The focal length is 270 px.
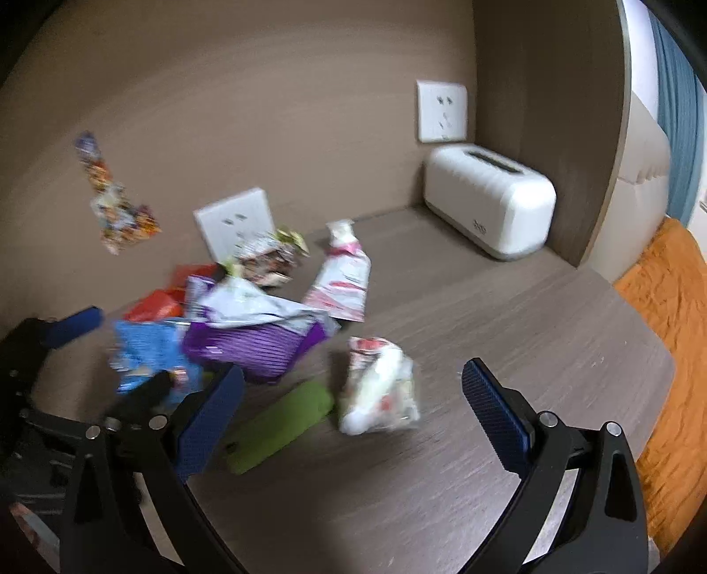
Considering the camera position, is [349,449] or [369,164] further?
[369,164]

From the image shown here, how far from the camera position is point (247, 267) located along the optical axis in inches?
9.82

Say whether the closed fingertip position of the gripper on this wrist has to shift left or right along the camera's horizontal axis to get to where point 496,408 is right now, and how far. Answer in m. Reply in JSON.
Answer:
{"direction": "right", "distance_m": 0.050}

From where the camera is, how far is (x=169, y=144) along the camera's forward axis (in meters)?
0.208

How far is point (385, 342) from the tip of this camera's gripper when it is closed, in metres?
0.038

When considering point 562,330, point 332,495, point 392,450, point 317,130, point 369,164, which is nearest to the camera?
point 332,495

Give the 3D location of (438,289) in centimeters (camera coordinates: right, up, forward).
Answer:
(8.6, 0.1, 26.2)

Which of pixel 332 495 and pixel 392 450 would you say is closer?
pixel 332 495

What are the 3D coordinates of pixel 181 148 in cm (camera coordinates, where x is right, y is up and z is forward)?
(-18.2, 15.1, 21.8)

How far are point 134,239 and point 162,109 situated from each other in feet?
0.529

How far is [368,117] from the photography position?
0.911 ft

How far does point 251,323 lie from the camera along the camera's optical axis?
0.160 m

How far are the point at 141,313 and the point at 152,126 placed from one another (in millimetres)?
198

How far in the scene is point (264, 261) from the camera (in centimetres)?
25.0

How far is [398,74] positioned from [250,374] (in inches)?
13.97

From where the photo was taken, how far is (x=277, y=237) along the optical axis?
0.853 feet

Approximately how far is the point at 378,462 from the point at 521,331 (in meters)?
0.169

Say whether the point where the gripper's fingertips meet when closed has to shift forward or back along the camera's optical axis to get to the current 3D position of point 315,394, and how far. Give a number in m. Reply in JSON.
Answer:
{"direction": "forward", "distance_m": 0.042}

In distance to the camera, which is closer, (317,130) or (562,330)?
(562,330)

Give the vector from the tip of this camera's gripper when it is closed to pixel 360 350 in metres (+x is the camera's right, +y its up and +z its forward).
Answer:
(0.004, -0.001, 0.036)

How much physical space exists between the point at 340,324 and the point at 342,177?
189 mm

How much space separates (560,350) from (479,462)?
0.427 feet

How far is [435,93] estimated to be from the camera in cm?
27.4

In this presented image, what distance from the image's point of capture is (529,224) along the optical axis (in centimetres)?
24.6

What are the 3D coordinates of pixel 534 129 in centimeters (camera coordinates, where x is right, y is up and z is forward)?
(22.8, 20.1, 23.8)

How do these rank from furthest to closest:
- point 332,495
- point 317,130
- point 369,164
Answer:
1. point 369,164
2. point 317,130
3. point 332,495

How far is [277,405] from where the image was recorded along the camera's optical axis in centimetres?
16.7
